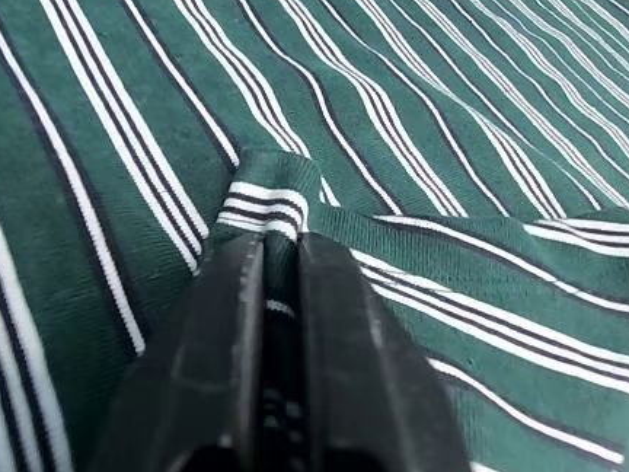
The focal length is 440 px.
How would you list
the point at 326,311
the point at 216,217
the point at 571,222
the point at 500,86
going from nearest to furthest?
the point at 326,311 < the point at 216,217 < the point at 571,222 < the point at 500,86

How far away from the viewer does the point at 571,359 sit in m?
0.115

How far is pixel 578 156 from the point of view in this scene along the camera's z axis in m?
0.200

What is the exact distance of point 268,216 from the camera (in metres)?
0.105

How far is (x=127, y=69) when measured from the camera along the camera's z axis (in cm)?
12.9

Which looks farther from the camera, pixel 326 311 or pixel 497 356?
pixel 497 356

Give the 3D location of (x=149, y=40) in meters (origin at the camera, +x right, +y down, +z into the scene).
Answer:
(-0.054, -0.064, 0.139)

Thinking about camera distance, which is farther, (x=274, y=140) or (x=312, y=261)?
(x=274, y=140)

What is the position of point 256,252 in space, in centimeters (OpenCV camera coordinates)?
(-1.2, 0.3, 8.9)

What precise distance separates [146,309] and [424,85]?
143 mm

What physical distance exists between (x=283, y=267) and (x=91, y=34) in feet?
0.333

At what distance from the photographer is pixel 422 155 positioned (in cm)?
15.3

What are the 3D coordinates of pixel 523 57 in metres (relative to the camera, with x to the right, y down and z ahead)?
(0.106, -0.091, 0.240)

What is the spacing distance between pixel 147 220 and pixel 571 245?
12.2 centimetres

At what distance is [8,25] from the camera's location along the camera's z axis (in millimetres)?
121

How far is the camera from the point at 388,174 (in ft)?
0.461

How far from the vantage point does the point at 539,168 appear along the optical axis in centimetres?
17.5

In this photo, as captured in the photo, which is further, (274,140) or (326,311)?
(274,140)

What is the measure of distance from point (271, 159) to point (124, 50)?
0.209 ft

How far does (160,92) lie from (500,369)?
11.6 cm

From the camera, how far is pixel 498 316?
114 mm

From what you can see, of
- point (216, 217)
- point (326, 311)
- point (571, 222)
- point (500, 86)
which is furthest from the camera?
point (500, 86)

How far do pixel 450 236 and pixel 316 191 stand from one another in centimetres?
3.9
